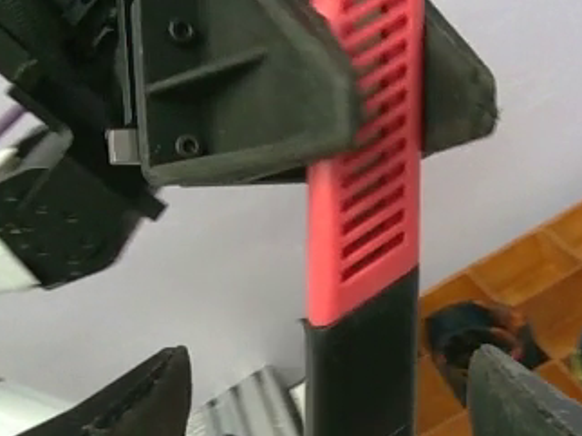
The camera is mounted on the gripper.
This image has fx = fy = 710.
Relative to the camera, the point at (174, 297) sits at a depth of 74.8 cm.
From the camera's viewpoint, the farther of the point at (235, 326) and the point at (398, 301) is the point at (235, 326).
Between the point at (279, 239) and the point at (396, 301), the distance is 60.0 cm.
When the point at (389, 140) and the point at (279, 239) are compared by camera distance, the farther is the point at (279, 239).
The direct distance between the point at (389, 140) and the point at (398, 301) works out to 3.4 cm.
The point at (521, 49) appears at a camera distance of 74.1 cm.
